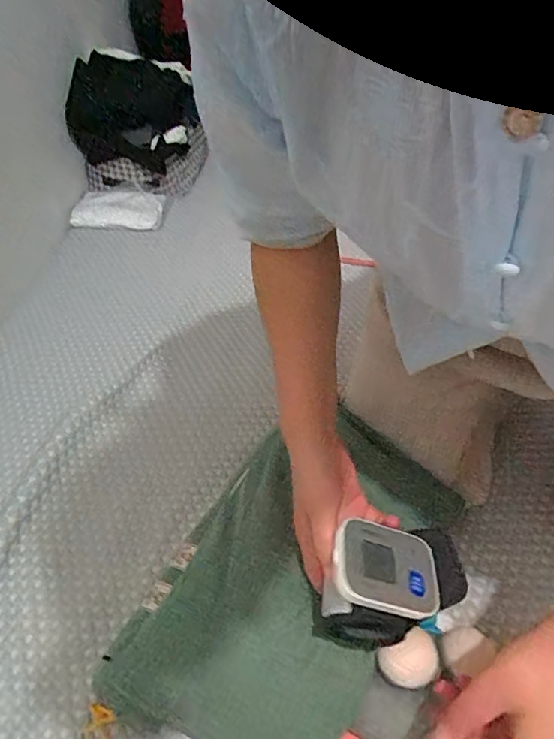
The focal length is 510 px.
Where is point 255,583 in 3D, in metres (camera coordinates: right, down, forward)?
(-0.019, 0.195, 0.462)

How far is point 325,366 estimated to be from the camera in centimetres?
47.4

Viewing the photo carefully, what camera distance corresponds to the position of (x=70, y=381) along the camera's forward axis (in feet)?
2.801

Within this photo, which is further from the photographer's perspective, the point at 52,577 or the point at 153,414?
the point at 153,414

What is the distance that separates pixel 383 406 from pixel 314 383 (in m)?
0.204

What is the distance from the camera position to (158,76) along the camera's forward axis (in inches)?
56.69

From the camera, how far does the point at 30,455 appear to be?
0.723 m

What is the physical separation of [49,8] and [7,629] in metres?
1.423

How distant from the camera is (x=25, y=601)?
0.566 m

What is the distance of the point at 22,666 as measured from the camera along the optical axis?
0.518 metres

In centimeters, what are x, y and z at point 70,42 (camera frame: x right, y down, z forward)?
(-54.2, -85.9, 133.1)

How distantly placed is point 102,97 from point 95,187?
25.3 cm

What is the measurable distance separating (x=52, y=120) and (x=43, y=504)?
3.255 feet

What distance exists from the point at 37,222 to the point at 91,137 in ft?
1.216

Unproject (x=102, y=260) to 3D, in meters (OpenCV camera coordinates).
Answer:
(-0.397, -0.249, 1.153)

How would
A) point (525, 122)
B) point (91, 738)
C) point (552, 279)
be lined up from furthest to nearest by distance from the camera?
point (91, 738), point (552, 279), point (525, 122)

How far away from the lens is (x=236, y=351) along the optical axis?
889 millimetres

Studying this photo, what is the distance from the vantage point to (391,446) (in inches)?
24.82

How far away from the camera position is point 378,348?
63.1cm

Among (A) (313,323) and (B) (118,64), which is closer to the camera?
(A) (313,323)

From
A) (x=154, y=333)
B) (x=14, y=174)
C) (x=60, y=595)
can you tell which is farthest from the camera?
(x=14, y=174)

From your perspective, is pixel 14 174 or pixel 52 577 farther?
pixel 14 174

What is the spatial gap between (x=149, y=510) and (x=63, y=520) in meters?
0.106
